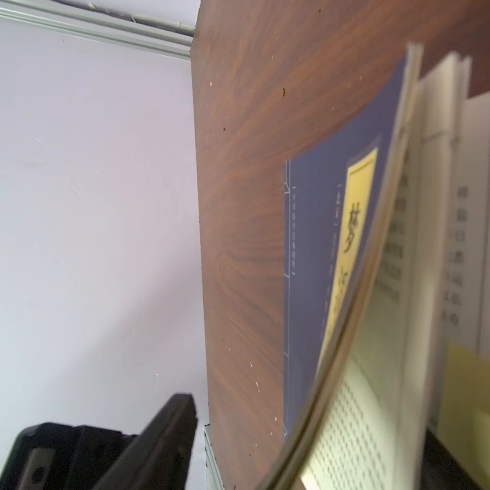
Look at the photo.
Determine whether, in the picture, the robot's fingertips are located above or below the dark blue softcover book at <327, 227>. In the picture, the robot's fingertips are below the dark blue softcover book at <327, 227>.
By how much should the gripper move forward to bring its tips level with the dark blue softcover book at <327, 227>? Something like 2.9 inches.
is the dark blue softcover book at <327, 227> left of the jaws No
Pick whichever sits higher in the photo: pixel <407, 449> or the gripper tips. In the photo, the gripper tips appear higher than pixel <407, 449>.
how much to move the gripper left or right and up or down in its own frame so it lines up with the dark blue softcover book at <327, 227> You'd move 1.1 inches right and 1.1 inches up.
